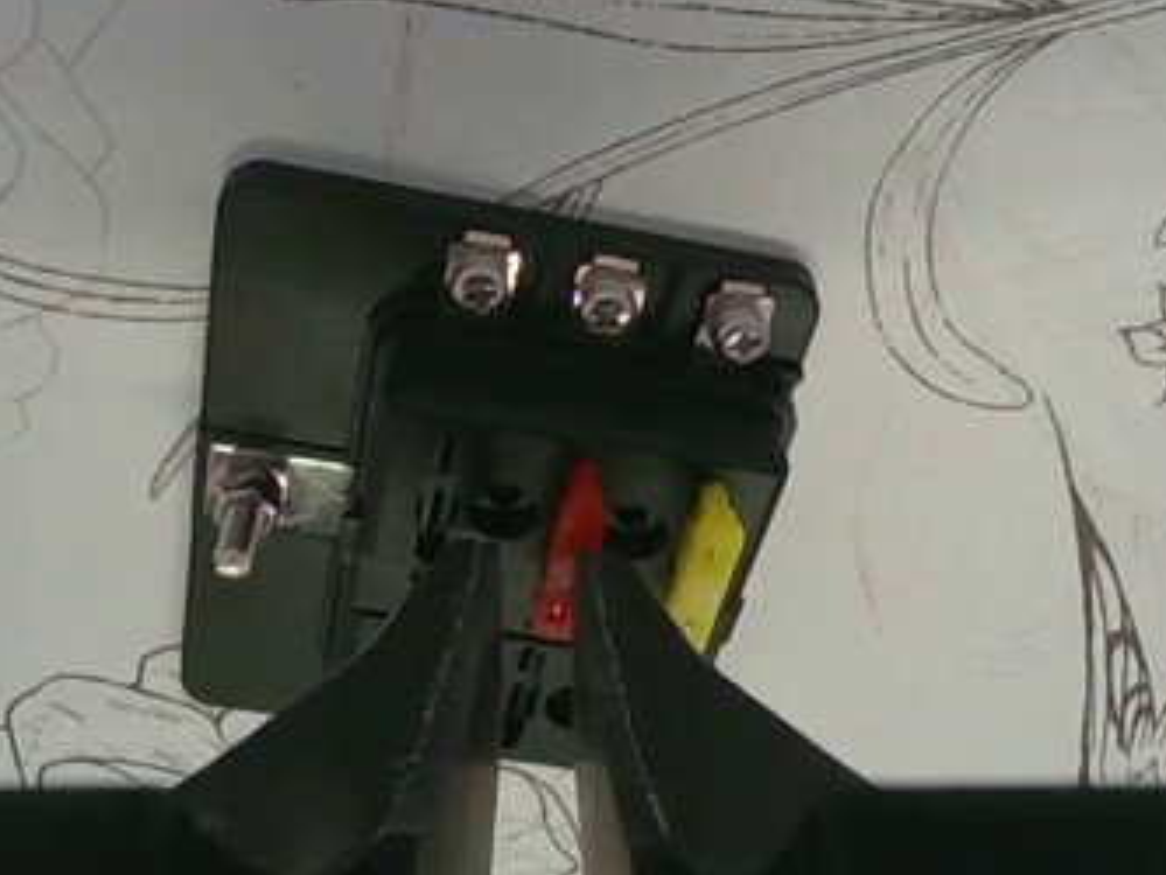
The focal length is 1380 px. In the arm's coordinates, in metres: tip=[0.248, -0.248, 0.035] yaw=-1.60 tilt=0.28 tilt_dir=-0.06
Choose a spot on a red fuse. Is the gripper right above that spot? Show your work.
Red fuse: pixel (583, 523)
Going straight down, the gripper lands at: (492, 515)
Offset right in the picture ≈ 0.010 m
Offset up in the picture ≈ 0.000 m
Picture right, in the arm's axes = (cos(yaw), sin(yaw)) = (cos(-1.60), sin(-1.60)) = (-0.029, -1.000)
Picture up, in the arm's axes = (-sin(yaw), cos(yaw)) = (1.000, -0.029)
Move = offset right × picture right + offset up × picture up = 0.010 × (-0.029, -1.000) + 0.000 × (1.000, -0.029) = (0.000, -0.010) m
New position = tip + move = (0.248, -0.248) + (0.000, -0.010) = (0.248, -0.258) m
Distance to move = √(0.000² + (-0.010)²) = 0.010 m
Lined up (within 0.02 m)? 0.010 < 0.02, so yes
